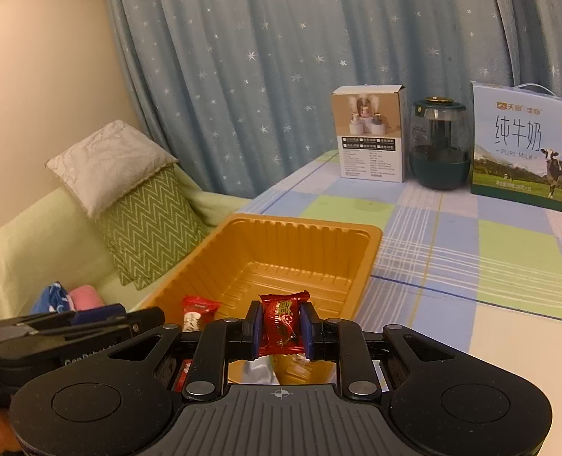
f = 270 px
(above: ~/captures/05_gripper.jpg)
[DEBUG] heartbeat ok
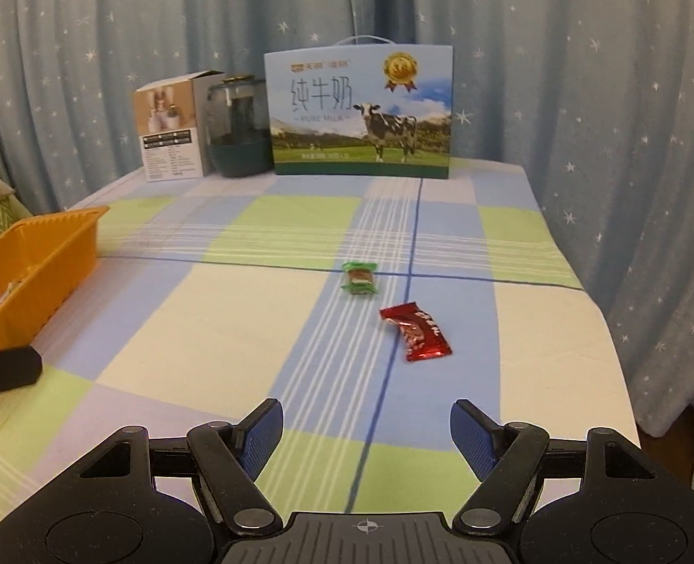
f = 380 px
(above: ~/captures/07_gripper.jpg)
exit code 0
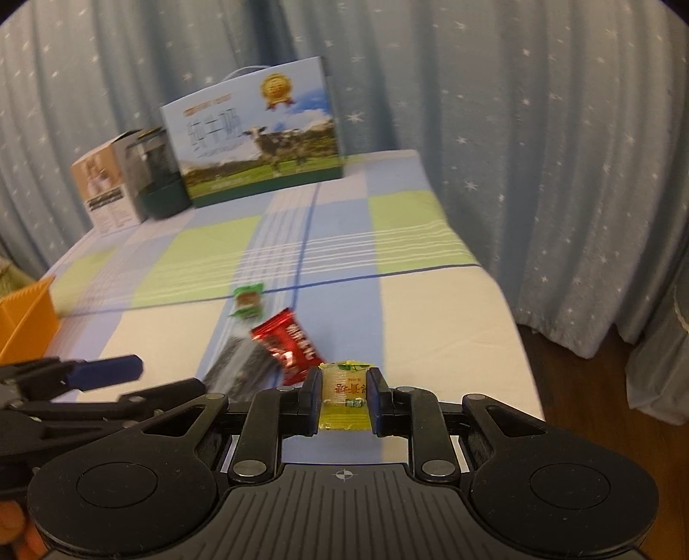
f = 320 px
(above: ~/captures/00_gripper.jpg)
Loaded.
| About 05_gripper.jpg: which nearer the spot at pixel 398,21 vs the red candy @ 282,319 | The red candy @ 282,319. |
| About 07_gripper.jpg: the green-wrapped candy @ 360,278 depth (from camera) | 32.2cm. |
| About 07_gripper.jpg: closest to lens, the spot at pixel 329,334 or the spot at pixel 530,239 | The spot at pixel 329,334. |
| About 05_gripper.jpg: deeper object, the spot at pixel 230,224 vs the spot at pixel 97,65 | The spot at pixel 97,65. |
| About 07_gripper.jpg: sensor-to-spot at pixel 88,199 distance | 62.9cm. |
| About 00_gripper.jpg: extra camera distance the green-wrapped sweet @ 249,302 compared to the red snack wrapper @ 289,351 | 6.2cm. |
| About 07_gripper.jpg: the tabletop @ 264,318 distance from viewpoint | 30.5cm. |
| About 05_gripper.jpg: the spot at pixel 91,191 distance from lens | 80.6cm. |
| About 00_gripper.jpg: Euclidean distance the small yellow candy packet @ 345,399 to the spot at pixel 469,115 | 66.3cm. |
